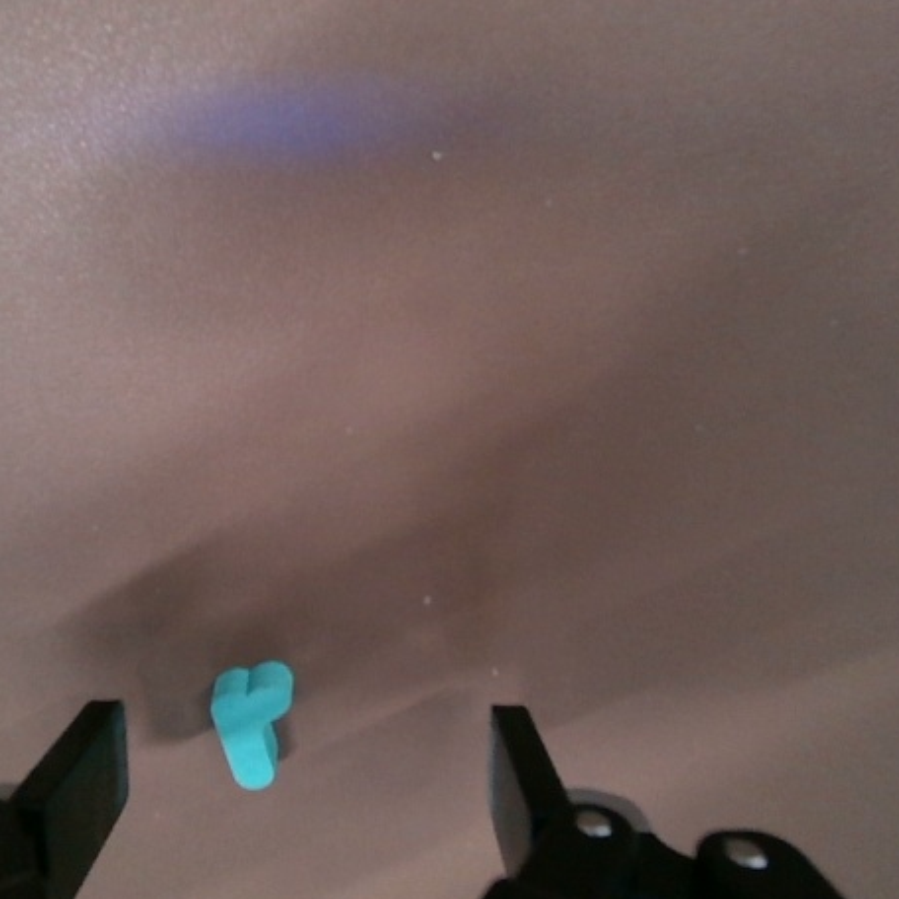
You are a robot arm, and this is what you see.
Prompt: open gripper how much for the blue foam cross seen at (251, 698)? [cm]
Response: 1.3 cm

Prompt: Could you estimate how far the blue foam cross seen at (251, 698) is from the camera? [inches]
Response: 6.0 in

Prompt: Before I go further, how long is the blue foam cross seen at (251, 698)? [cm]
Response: 2.4 cm

